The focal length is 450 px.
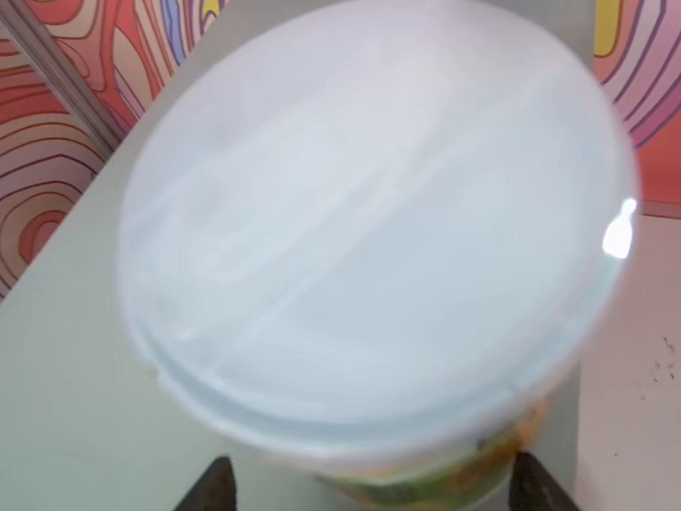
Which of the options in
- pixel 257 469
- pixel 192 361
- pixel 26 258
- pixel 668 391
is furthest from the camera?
pixel 26 258

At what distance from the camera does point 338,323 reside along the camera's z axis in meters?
0.063

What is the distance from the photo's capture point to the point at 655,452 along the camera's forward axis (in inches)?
15.99

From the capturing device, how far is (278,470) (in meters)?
0.130

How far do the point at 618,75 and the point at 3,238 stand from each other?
2.760 ft

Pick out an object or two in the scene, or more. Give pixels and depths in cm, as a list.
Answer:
- counter (28, 449): 15.2 cm
- yellow-and-green can (375, 212): 6.7 cm

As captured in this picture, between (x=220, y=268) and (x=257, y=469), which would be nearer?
(x=220, y=268)

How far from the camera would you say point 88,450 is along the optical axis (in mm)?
146

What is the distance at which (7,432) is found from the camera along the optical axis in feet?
0.513

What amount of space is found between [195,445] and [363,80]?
11.3cm

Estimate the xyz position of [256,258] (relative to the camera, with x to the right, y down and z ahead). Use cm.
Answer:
(-1.3, 0.0, 6.9)

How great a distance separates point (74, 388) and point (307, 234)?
132mm

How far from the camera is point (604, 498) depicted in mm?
398

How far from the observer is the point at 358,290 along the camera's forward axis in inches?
2.50

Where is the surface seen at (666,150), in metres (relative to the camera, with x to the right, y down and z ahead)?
(0.379, -0.115, 0.491)

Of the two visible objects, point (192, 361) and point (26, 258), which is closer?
point (192, 361)

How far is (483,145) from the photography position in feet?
0.217

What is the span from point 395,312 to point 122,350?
0.132 metres
